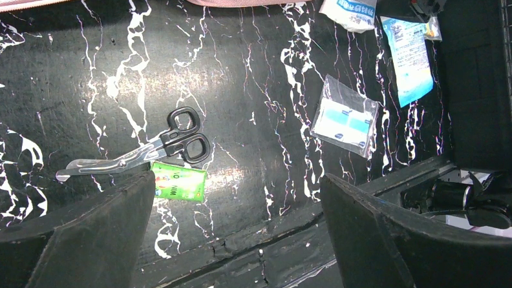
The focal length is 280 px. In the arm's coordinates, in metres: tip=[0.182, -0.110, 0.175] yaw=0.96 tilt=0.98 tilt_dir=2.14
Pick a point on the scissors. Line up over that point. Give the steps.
Scissors: at (160, 145)
Spot straight below the gripper: (165, 162)
Gap right in the picture ≈ -0.001 m
Gap up in the picture ≈ 0.017 m
Picture right, in the arm's axes = (cos(yaw), sin(yaw)) = (cos(0.96), sin(0.96)) = (0.574, 0.819)
Picture up, in the arm's axes = (-sin(yaw), cos(yaw)) = (-0.819, 0.574)
Move = gap right × picture right + gap up × picture up = -0.001 × (0.574, 0.819) + 0.017 × (-0.819, 0.574) = (-0.014, 0.009) m
Target = tip + move = (0.182, -0.110) + (-0.014, 0.009) = (0.168, -0.101) m
Length of the move = √((-0.014)² + 0.009²) = 0.017 m
Lined up already (within 0.02 m)? 0.017 < 0.02, so yes
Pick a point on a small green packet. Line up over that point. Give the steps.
Small green packet: at (179, 181)
Spot straight below the gripper: (165, 162)
Gap right in the picture ≈ 0.014 m
Gap up in the picture ≈ -0.020 m
Picture right, in the arm's axes = (cos(yaw), sin(yaw)) = (cos(0.96), sin(0.96)) = (0.574, 0.819)
Picture up, in the arm's axes = (-sin(yaw), cos(yaw)) = (-0.819, 0.574)
Move = gap right × picture right + gap up × picture up = 0.014 × (0.574, 0.819) + (-0.020) × (-0.819, 0.574) = (0.024, 0.000) m
Target = tip + move = (0.182, -0.110) + (0.024, 0.000) = (0.206, -0.110) m
Length of the move = √(0.024² + 0.000²) = 0.024 m
Lined up already (within 0.02 m)? 0.024 ≥ 0.02, so no
